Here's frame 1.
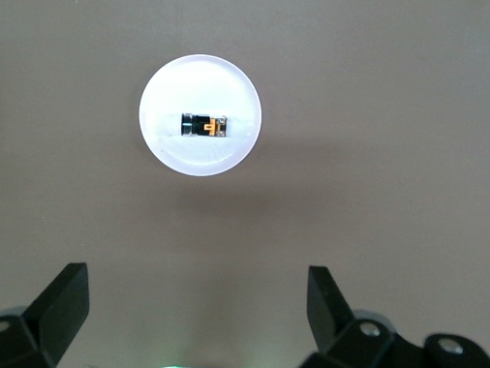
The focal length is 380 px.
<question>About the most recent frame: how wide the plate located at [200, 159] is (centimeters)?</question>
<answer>roughly 18.7 centimetres</answer>
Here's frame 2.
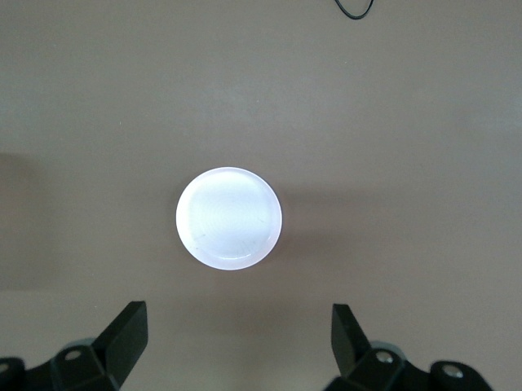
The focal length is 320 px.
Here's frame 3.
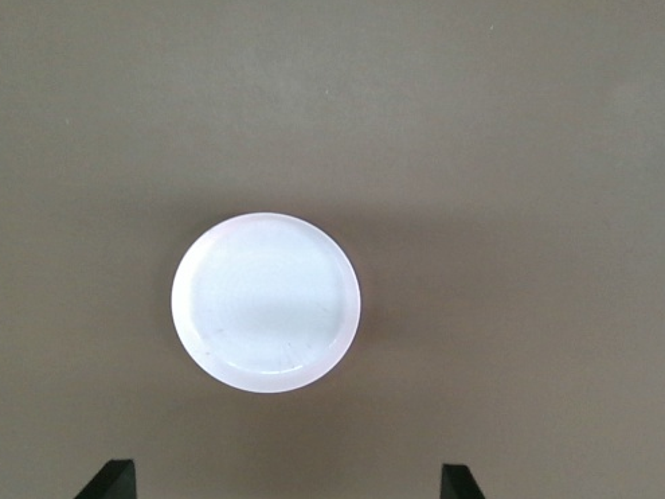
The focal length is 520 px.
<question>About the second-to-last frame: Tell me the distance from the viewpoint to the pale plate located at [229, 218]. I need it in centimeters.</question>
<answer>roughly 56.8 centimetres</answer>
